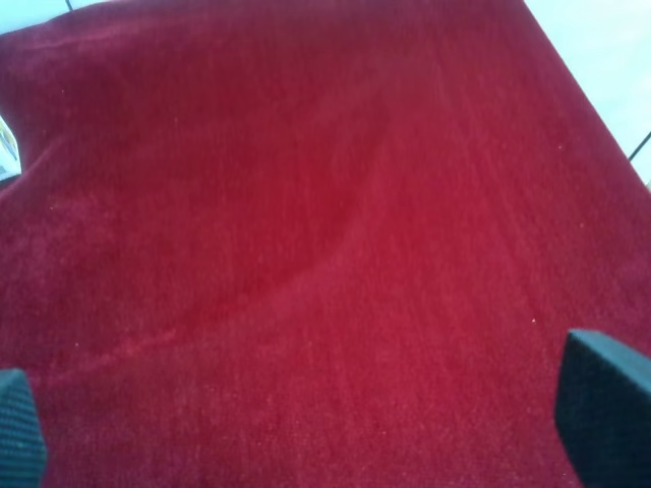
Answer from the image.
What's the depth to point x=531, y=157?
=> 19.2 in
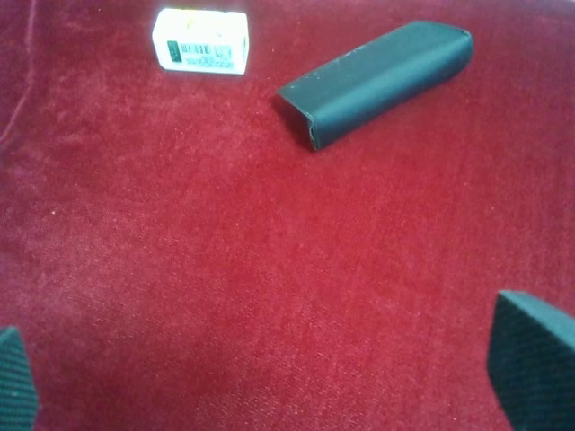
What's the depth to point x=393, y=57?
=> 19.6 in
